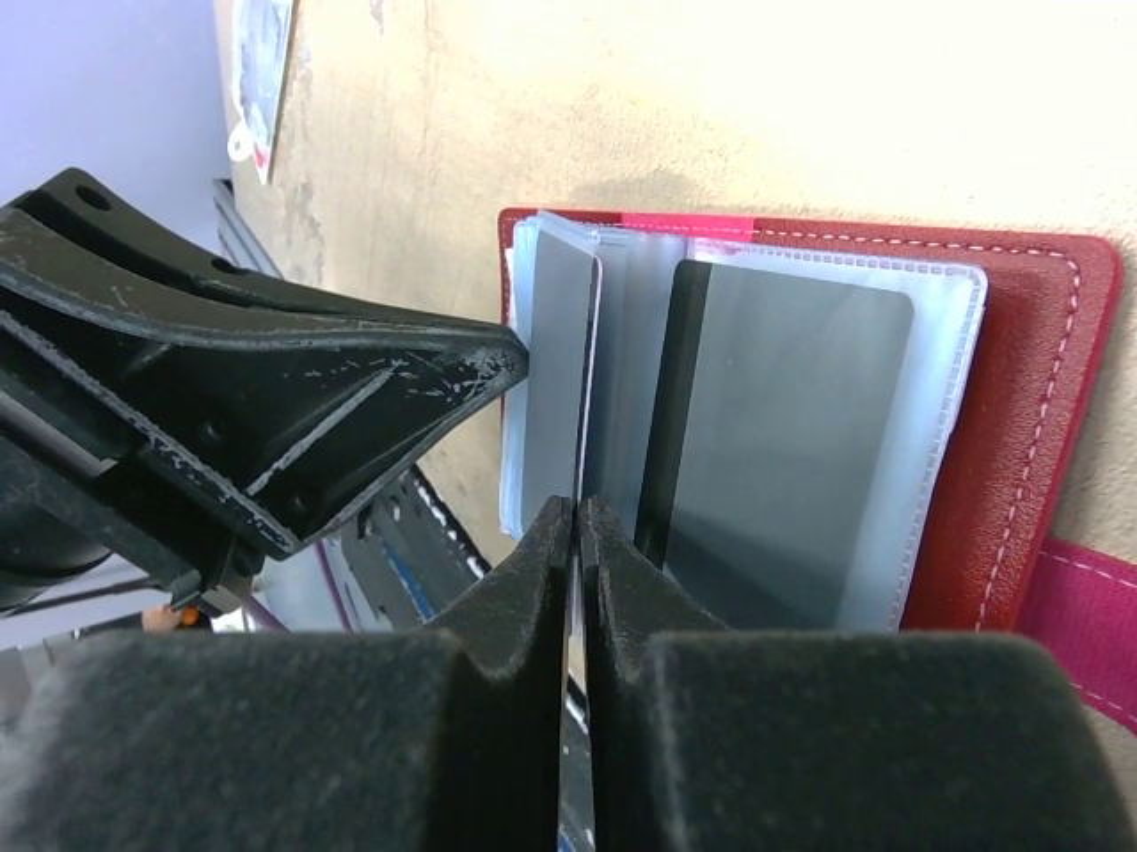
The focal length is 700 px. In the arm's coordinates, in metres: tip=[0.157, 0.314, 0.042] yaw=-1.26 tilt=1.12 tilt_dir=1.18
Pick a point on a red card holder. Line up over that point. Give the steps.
Red card holder: at (1052, 283)
Spot straight below the gripper: (646, 492)
Offset right in the picture ≈ 0.073 m
Offset up in the picture ≈ 0.050 m
Picture right, in the arm's axes = (cos(yaw), sin(yaw)) = (cos(-1.26), sin(-1.26)) = (0.306, -0.952)
Picture up, in the arm's axes = (-sin(yaw), cos(yaw)) = (0.952, 0.306)
Move = offset right × picture right + offset up × picture up = 0.073 × (0.306, -0.952) + 0.050 × (0.952, 0.306) = (0.070, -0.054) m
New position = tip + move = (0.157, 0.314) + (0.070, -0.054) = (0.227, 0.260) m
Length of the move = √(0.070² + (-0.054)²) = 0.088 m
Lined up before moving (within 0.02 m)? 0.088 ≥ 0.02, so no
